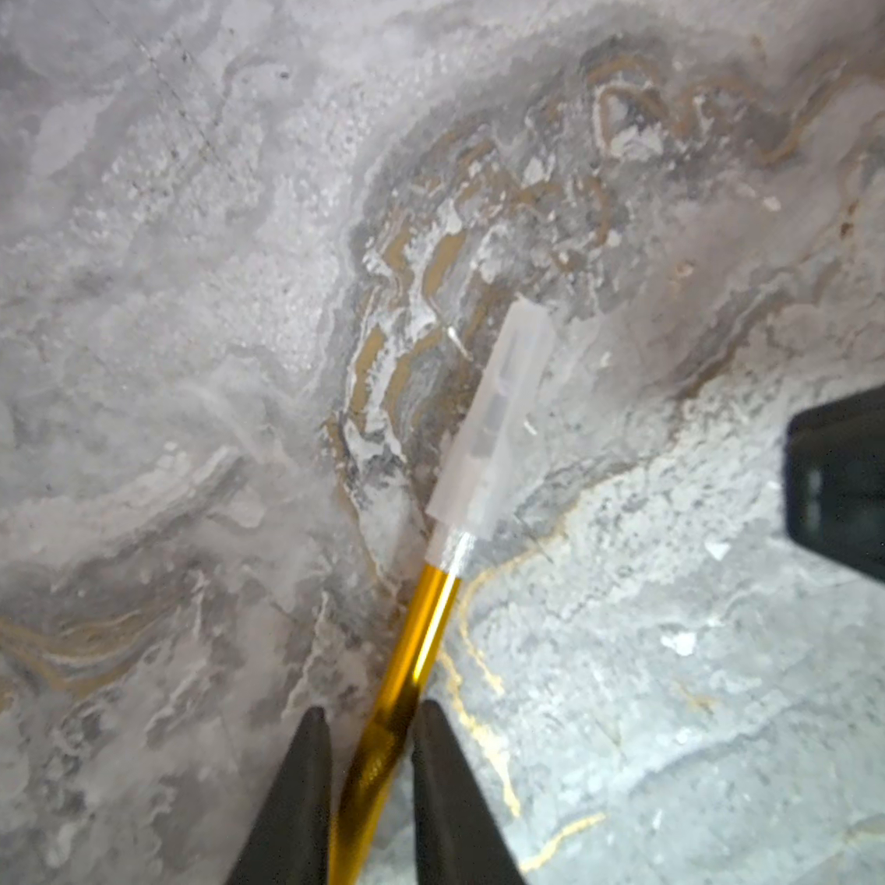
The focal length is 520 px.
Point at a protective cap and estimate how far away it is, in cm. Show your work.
Location: (473, 474)
Endpoints: (458, 528), (533, 302)
Apparent size = √((533 - 458)² + (528 - 302)²) = 238 px
Actual size ≈ 4.4 cm
Depth = focal length × actual size / apparent size = 520 × 4.4 / 238 = 9.6 cm
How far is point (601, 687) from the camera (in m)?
0.104
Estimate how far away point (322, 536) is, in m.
0.098
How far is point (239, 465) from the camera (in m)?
0.097
